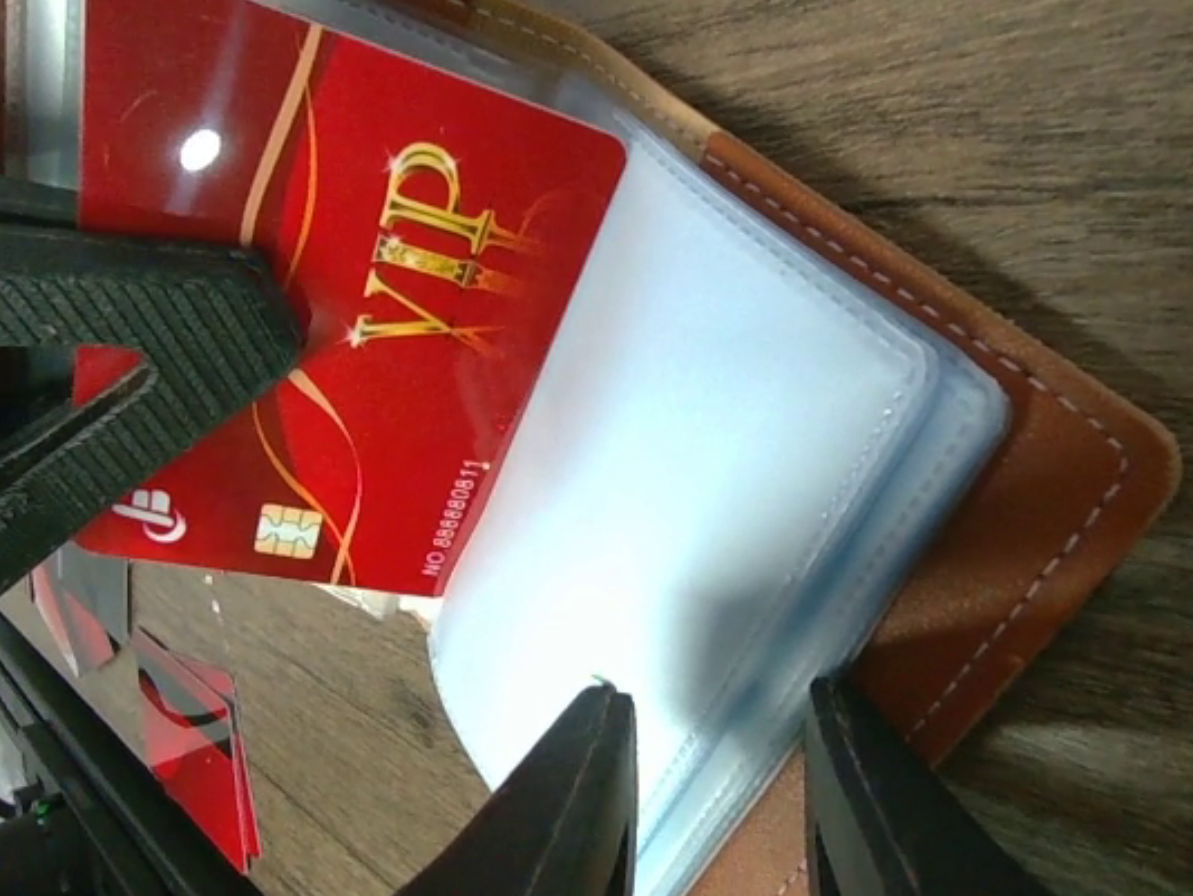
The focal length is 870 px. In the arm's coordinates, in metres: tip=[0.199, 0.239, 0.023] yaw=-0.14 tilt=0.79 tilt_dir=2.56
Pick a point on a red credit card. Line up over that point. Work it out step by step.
Red credit card: pixel (425, 206)
Where the gripper would land: (734, 731)
Offset right in the picture ≈ -0.036 m
Offset up in the picture ≈ 0.059 m
Picture right, in the arm's axes = (cos(yaw), sin(yaw)) = (cos(-0.14), sin(-0.14)) = (0.990, -0.140)
Picture up, in the arm's axes = (-sin(yaw), cos(yaw)) = (0.140, 0.990)
Move = offset right * picture right + offset up * picture up = -0.036 * (0.990, -0.140) + 0.059 * (0.140, 0.990) = (-0.027, 0.063) m
New position = tip + move = (0.199, 0.239) + (-0.027, 0.063) = (0.172, 0.302) m
Length of the move = sqrt((-0.027)^2 + 0.063^2) = 0.069 m
Lined up to begin with (within 0.02 m)? 0.069 >= 0.02, so no
